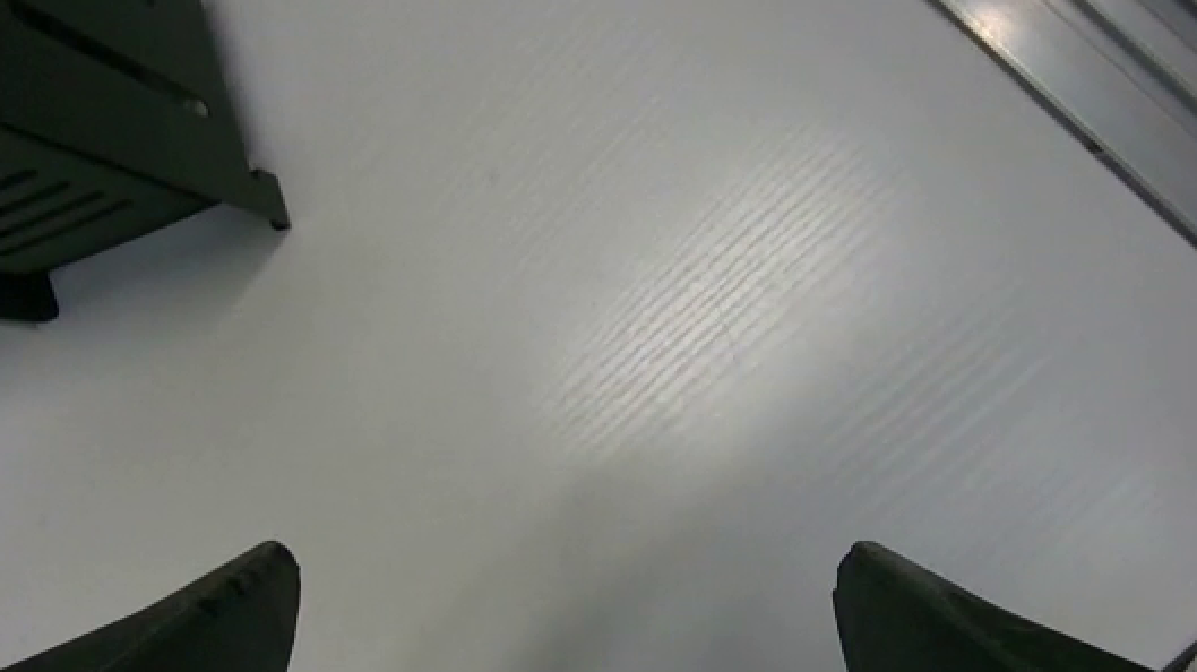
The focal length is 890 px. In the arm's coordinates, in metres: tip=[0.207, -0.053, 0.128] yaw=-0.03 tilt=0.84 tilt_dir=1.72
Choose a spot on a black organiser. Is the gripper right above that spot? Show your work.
Black organiser: at (23, 78)
Going straight down, the gripper lands at: (656, 485)
Offset right in the picture: about -0.131 m
Offset up in the picture: about 0.102 m
Picture right, in the arm's axes = (cos(yaw), sin(yaw)) = (cos(-0.03), sin(-0.03)) = (1.000, -0.030)
Picture up, in the arm's axes = (-sin(yaw), cos(yaw)) = (0.030, 1.000)
Move = offset right * picture right + offset up * picture up = -0.131 * (1.000, -0.030) + 0.102 * (0.030, 1.000) = (-0.128, 0.106) m
New position = tip + move = (0.207, -0.053) + (-0.128, 0.106) = (0.079, 0.053) m
Length of the move = sqrt((-0.128)^2 + 0.106^2) = 0.166 m
Lined up (within 0.02 m)? 0.166 >= 0.02, so no
